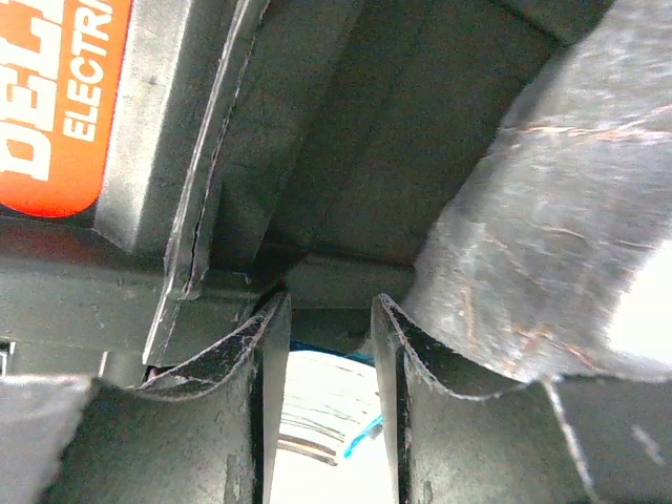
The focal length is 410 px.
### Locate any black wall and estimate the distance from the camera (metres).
(347, 126), 0.130 m

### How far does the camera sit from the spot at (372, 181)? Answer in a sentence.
The range from the camera to the spot at (372, 181) is 0.146 m.

